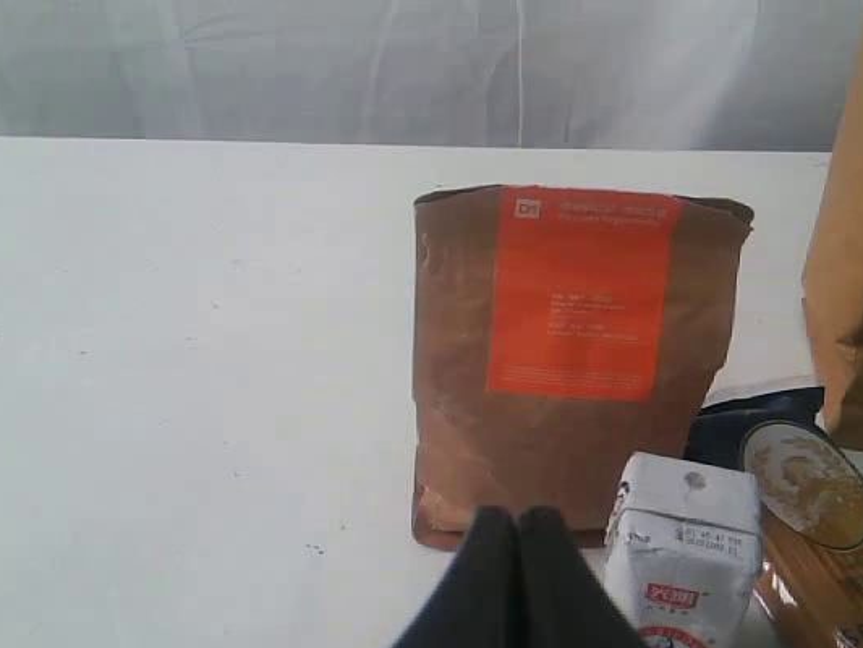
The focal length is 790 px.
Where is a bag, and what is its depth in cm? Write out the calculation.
Position in the image: (575, 308)
Opposite edges: (413, 365), (714, 371)
Size in pixels = √((714 - 413)² + (371 - 365)²) = 301 px
Real size ≈ 11.9 cm
Distance = focal length × real size / size in pixels = 790 × 11.9 / 301 = 31.2 cm
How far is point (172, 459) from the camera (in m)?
0.404
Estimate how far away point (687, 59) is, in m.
0.739
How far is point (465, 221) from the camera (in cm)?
28.8
